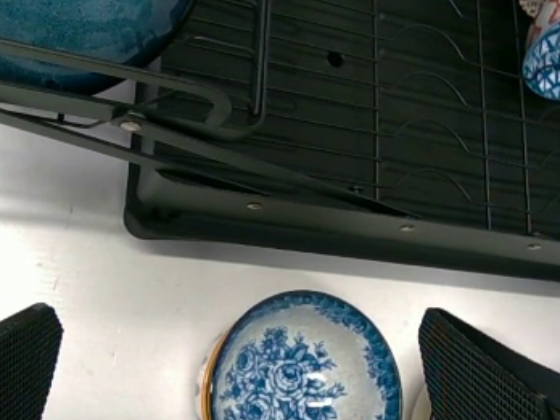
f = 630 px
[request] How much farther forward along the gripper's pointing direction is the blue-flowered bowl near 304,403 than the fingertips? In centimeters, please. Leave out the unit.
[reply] 9.2
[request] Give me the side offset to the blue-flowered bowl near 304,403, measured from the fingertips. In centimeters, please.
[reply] right 3.2
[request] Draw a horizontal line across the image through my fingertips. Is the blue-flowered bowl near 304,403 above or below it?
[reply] below
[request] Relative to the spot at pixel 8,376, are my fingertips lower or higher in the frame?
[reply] higher
